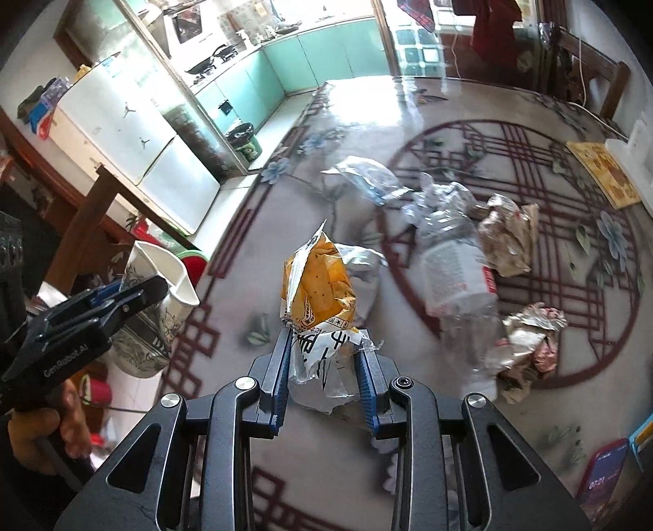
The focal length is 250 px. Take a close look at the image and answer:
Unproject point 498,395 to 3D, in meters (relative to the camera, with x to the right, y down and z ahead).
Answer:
(0.162, 0.117, 0.165)

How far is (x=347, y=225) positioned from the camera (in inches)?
12.17

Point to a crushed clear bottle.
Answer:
[457, 270]

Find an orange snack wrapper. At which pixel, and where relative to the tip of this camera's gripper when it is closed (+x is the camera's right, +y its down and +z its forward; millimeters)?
(318,286), offset (-3, -28, -11)

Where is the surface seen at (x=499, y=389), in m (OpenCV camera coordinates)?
(0.157, 0.108, 0.161)

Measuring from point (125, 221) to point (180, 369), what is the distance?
1965 millimetres

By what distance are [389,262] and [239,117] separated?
7.498ft

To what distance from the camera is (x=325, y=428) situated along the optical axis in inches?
8.18

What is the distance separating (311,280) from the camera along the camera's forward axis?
0.119 m

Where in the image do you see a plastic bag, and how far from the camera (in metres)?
(367, 176), 0.307 metres

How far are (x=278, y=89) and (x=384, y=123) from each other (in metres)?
2.617

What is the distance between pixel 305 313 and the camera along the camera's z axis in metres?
0.114

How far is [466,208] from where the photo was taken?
8.64 inches

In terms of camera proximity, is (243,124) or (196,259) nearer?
(196,259)

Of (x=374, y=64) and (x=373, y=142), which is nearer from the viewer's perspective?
(x=373, y=142)

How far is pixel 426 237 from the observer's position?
213mm

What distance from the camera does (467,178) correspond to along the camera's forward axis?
11.09 inches

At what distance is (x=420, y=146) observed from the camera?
334 mm

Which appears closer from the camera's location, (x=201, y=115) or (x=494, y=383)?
(x=494, y=383)

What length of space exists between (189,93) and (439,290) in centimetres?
179.4
